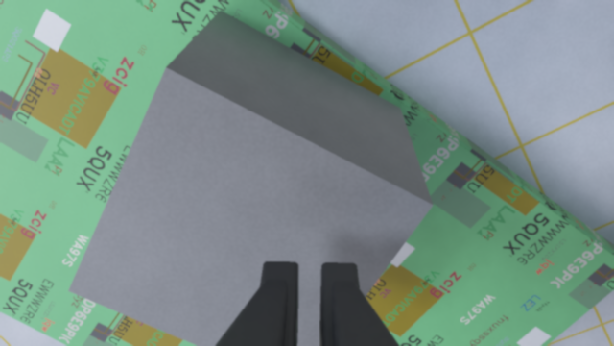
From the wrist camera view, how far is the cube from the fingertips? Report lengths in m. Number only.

0.025

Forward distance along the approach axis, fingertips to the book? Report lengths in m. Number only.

0.078

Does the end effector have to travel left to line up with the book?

Yes.

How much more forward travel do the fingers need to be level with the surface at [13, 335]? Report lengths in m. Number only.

0.093

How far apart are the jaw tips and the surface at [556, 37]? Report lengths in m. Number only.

0.117

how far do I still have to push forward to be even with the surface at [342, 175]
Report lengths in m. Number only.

0.017

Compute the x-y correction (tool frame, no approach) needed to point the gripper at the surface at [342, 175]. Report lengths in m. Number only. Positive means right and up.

[+0.007, +0.017]

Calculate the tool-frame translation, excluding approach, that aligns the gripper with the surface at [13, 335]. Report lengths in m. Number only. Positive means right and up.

[-0.120, -0.089]

